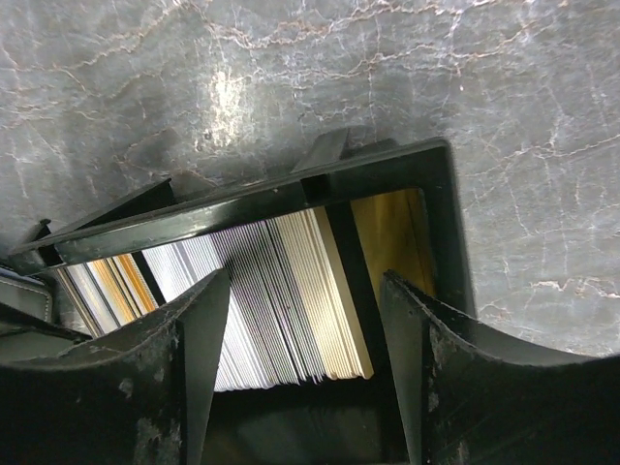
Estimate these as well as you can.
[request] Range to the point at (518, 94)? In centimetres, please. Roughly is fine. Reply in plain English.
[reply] I'd say 15 cm.
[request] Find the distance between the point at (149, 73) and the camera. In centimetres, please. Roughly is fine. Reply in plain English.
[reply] Roughly 17 cm.
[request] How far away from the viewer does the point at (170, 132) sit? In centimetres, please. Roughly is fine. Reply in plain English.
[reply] I'd say 18 cm.
